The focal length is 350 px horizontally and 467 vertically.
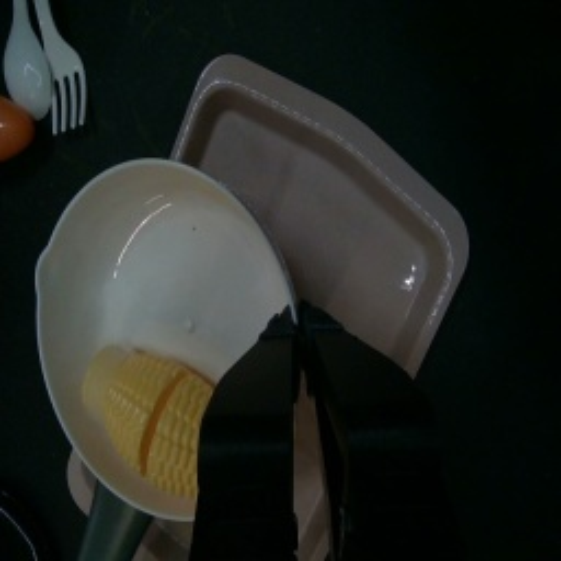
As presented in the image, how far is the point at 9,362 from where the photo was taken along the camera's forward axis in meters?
0.226

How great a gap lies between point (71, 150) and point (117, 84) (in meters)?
0.042

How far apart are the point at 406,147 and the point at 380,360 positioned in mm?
107

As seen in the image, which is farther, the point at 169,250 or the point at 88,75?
the point at 88,75

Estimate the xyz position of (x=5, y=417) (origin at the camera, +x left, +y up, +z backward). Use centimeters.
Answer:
(18.7, -7.0, -23.0)

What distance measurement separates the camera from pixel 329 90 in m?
0.173

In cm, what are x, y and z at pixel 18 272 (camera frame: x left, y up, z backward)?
(16.8, 0.3, -21.8)

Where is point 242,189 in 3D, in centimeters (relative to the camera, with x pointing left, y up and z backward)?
(2.1, 3.5, -18.3)

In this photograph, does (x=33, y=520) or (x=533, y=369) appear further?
(x=33, y=520)

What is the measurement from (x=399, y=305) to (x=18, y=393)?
0.245 meters

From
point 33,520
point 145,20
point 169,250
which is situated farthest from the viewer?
point 33,520

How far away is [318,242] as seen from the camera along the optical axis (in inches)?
7.01

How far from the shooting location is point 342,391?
8.2cm

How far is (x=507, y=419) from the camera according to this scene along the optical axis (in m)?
0.174

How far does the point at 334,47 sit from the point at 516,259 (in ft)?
0.392

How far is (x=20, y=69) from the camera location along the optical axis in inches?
7.24

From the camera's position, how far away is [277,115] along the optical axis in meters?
0.169

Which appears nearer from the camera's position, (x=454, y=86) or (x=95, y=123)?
(x=454, y=86)

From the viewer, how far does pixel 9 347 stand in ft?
0.737

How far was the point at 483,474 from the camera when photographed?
178 millimetres

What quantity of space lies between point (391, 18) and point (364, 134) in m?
0.046

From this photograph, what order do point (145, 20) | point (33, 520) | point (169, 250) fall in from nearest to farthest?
1. point (169, 250)
2. point (145, 20)
3. point (33, 520)
